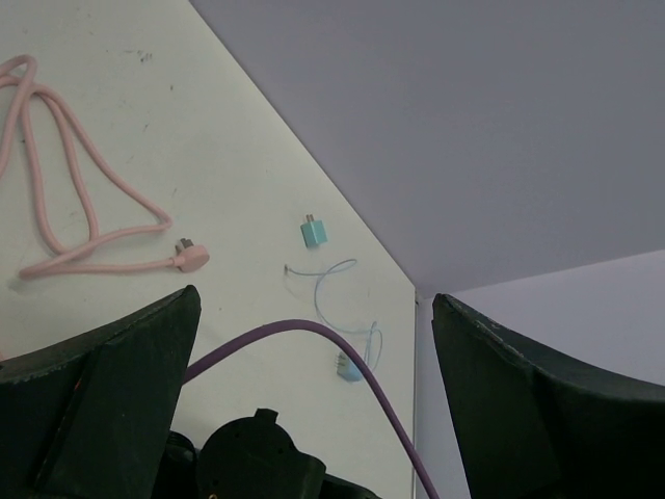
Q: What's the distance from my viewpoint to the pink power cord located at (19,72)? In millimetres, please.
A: ~395 mm
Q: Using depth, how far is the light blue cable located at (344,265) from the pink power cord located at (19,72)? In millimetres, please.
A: ~593 mm
